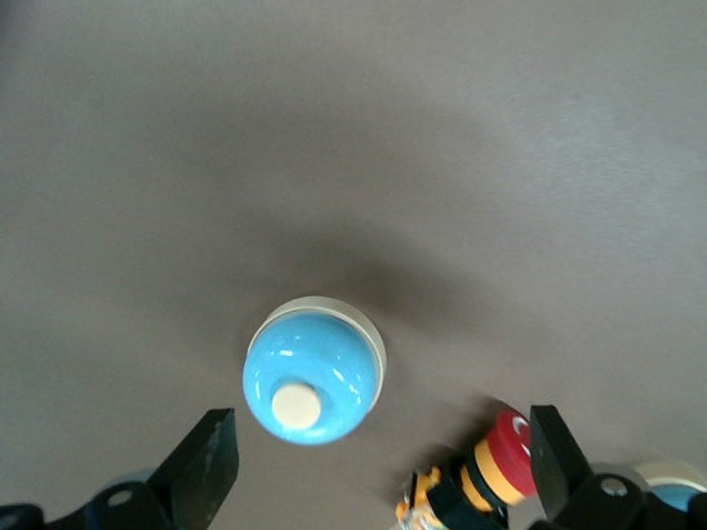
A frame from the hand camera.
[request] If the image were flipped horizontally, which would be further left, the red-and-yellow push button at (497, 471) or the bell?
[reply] the red-and-yellow push button
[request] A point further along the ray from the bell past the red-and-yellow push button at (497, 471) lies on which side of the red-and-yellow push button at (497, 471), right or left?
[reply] right
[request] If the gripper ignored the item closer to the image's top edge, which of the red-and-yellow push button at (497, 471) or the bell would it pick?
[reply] the red-and-yellow push button
